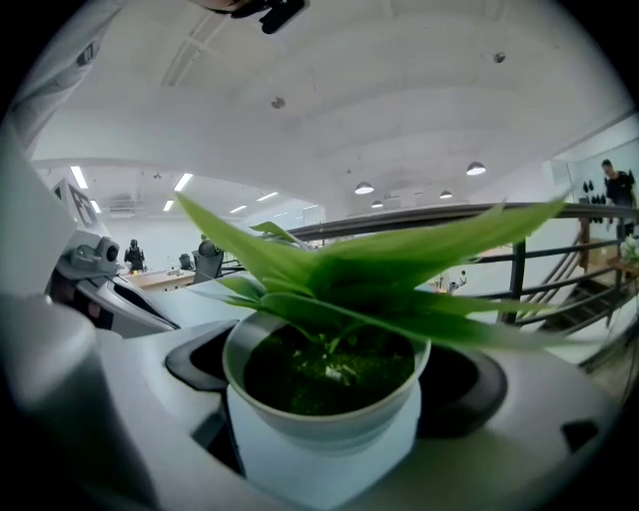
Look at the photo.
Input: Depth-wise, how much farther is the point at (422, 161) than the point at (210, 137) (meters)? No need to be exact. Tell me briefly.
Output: 2.5 metres, approximately.
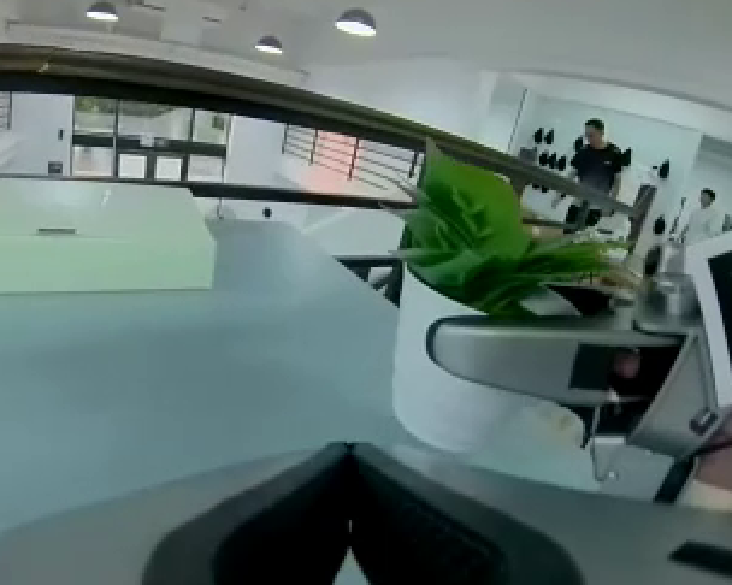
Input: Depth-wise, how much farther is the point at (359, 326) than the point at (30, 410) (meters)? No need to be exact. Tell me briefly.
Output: 0.2 metres, approximately.
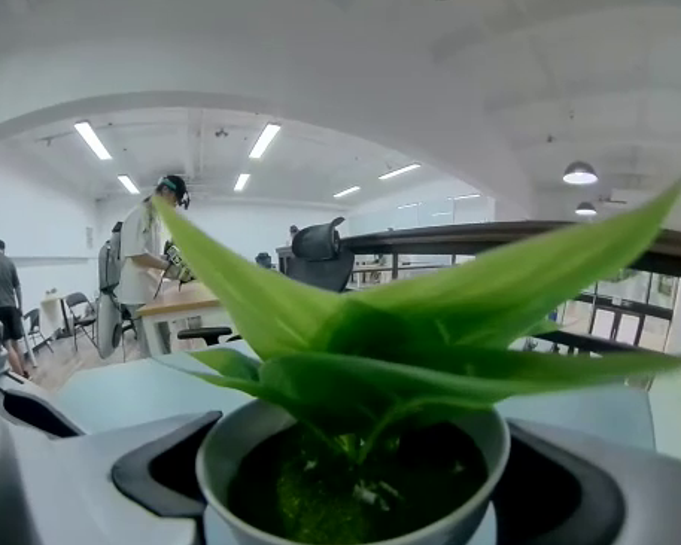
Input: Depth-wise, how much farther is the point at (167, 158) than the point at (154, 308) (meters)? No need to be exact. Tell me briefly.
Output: 3.2 metres, approximately.
